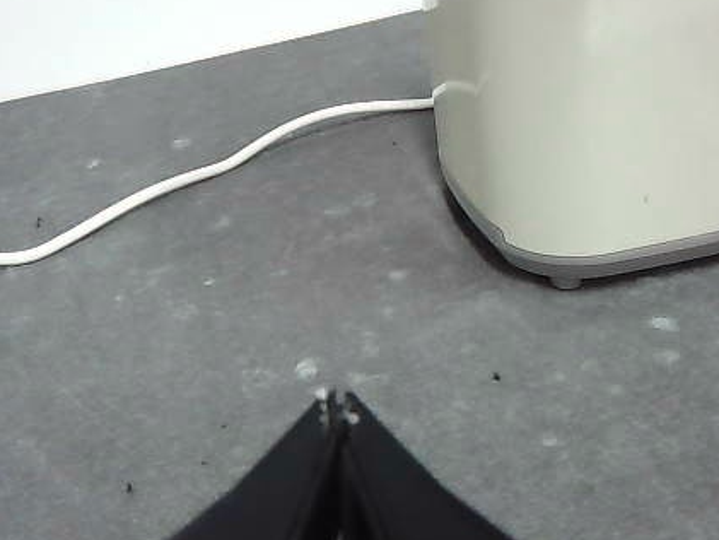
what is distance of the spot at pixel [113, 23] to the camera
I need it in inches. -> The camera is 25.4 inches from the spot at pixel [113, 23].
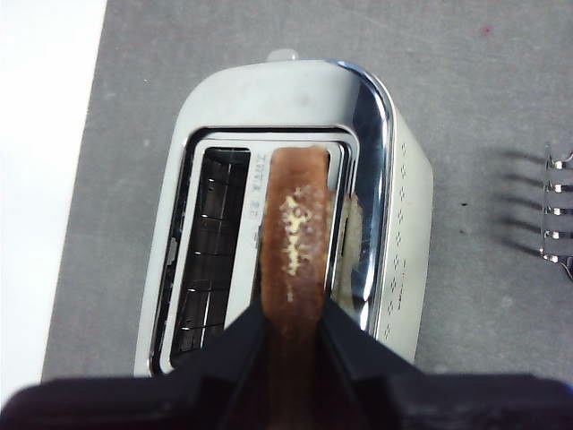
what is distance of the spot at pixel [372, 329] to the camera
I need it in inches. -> The camera is 8.2 inches from the spot at pixel [372, 329].
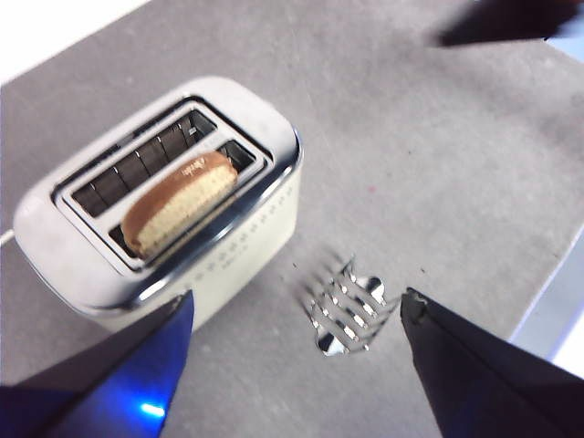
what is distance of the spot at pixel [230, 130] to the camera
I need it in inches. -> The camera is 15.7 inches from the spot at pixel [230, 130].
